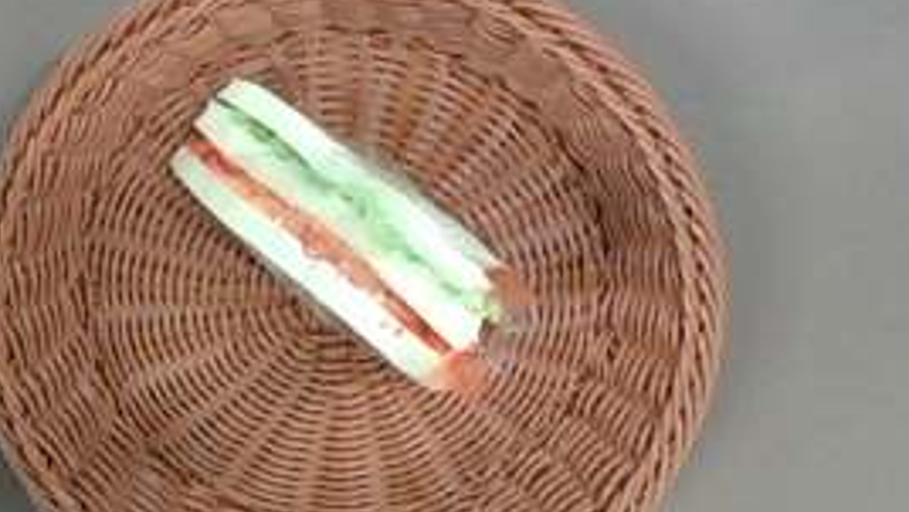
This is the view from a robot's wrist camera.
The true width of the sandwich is 55 millimetres.
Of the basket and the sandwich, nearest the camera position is the sandwich.
